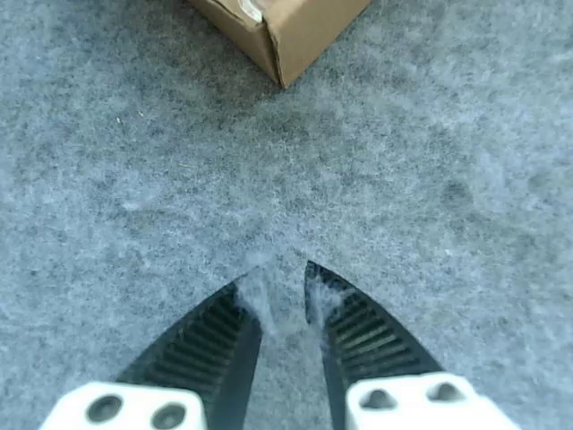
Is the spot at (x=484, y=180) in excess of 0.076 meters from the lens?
Yes
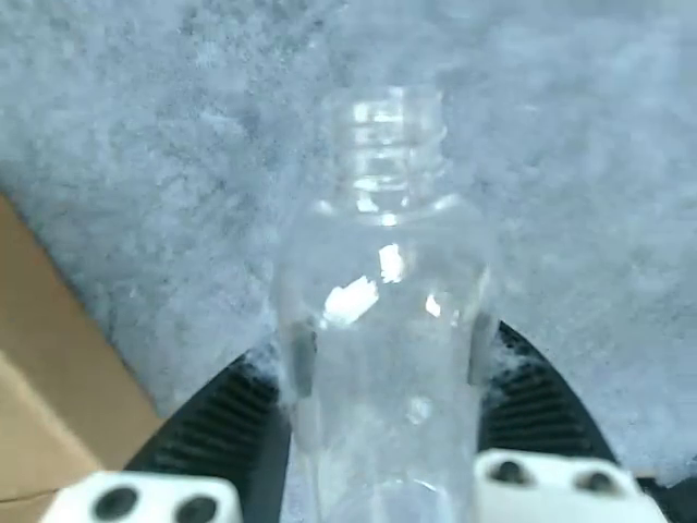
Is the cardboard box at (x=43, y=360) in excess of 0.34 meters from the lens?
No
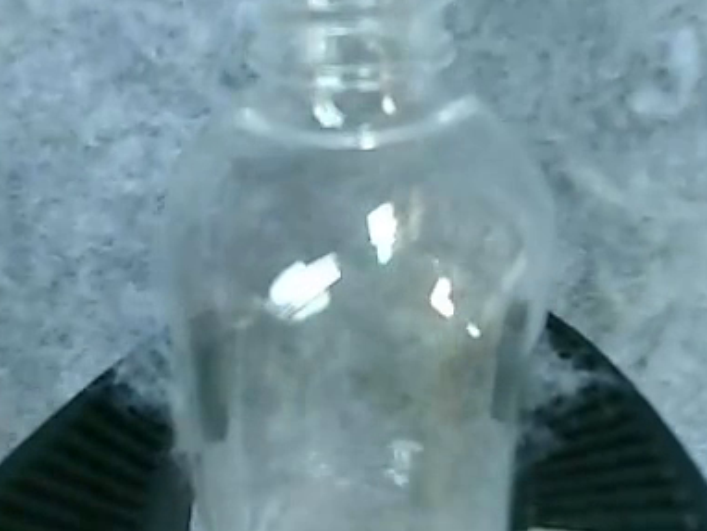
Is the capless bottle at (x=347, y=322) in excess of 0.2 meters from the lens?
No
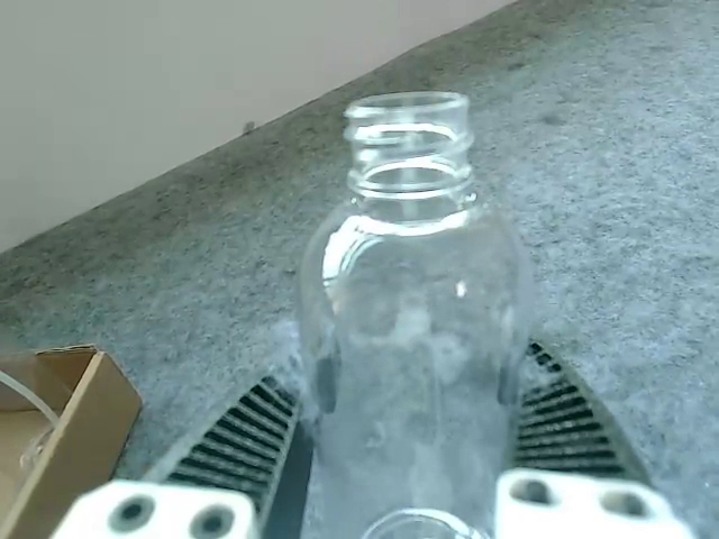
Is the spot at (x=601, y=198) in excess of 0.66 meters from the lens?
No
